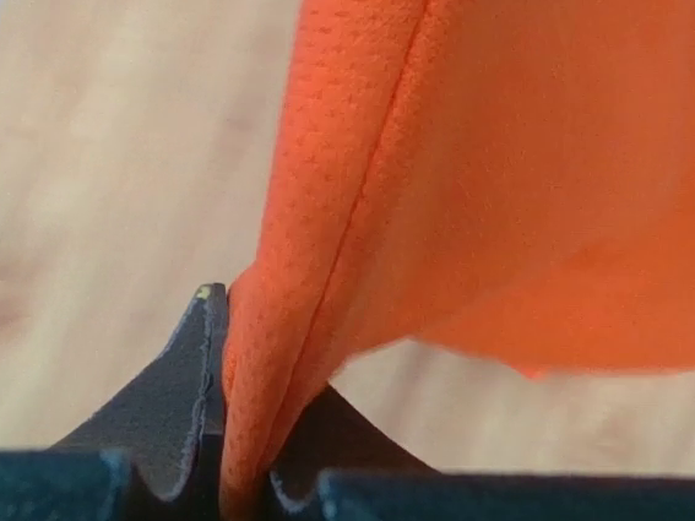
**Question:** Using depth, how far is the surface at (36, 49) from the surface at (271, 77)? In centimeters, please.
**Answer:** I'd say 19.2 cm.

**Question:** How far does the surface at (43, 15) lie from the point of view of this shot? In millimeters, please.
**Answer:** 569 mm, roughly.

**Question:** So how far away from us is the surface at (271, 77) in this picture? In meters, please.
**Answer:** Somewhere near 0.522 m.

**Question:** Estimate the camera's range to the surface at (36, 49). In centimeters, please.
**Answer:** I'd say 56.5 cm.

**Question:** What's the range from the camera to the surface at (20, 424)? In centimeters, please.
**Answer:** It's 51.5 cm away.

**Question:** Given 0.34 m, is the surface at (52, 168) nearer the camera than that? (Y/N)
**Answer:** N

